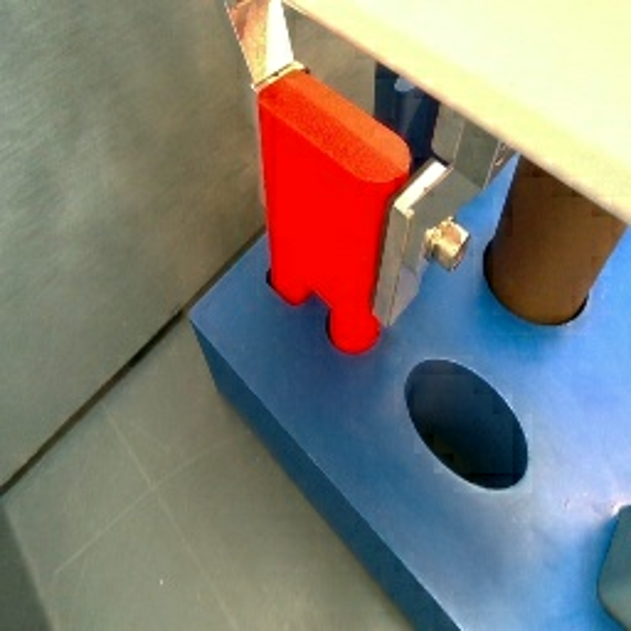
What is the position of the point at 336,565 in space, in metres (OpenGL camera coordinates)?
(0.012, -0.080, -0.165)

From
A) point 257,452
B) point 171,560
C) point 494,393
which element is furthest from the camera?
point 257,452

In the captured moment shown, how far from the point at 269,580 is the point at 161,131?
0.19 metres

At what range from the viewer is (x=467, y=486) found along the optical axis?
13.1 centimetres

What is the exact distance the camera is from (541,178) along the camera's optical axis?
0.425ft

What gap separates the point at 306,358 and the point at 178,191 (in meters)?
0.12

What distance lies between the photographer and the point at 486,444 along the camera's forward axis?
0.540 feet

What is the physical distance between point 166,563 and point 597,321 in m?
0.20

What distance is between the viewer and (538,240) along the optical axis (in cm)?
13.8

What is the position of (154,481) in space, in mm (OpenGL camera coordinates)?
(-75, -60, -188)

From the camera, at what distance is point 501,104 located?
0.217ft

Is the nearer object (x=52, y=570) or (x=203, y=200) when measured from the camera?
(x=52, y=570)

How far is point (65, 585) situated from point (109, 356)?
84 mm

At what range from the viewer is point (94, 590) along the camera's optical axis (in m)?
0.17

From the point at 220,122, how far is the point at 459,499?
0.675ft

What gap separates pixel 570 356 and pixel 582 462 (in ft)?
0.11

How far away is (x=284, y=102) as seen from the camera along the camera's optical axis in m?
0.12

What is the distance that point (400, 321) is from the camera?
16.8 cm

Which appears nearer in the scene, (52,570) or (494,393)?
(494,393)

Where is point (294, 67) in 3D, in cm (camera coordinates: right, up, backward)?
(-0.5, 6.7, -13.7)

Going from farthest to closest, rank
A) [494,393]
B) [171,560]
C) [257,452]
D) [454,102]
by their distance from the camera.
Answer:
1. [257,452]
2. [171,560]
3. [494,393]
4. [454,102]

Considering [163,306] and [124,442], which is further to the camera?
[163,306]

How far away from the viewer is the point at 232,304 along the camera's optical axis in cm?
17.6
